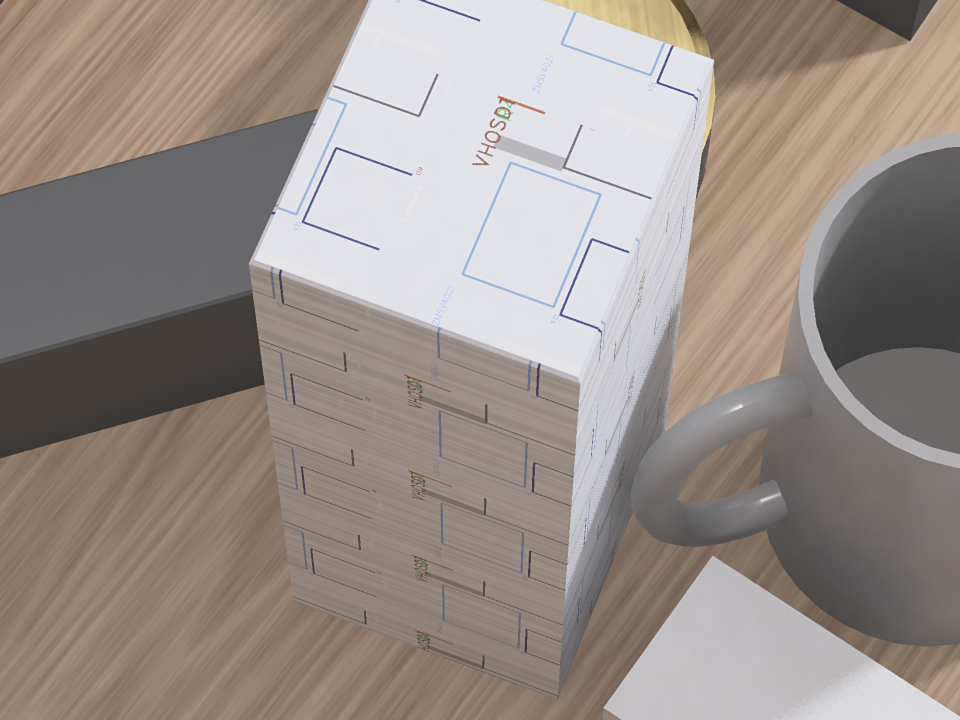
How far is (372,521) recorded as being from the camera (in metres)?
0.798

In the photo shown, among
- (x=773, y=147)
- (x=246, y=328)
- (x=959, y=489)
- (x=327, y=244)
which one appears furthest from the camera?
(x=773, y=147)

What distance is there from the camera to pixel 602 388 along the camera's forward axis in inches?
28.45

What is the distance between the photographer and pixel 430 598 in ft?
2.723

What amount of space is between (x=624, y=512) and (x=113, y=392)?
0.396 ft

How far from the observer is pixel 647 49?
710mm

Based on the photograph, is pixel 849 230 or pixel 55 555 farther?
pixel 55 555

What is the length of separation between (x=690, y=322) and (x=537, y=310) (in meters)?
0.213

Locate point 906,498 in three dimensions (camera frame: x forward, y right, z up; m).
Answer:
(0.786, 0.089, -0.029)

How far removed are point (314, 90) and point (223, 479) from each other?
103 mm

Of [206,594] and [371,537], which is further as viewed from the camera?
[206,594]

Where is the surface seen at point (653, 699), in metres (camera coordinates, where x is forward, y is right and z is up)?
(0.813, 0.037, -0.073)

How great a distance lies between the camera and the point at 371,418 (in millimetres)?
742

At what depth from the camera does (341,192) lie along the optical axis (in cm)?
69.8

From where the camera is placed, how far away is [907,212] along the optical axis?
817mm

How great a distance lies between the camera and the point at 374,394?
2.393 ft

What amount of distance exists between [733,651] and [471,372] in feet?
0.472
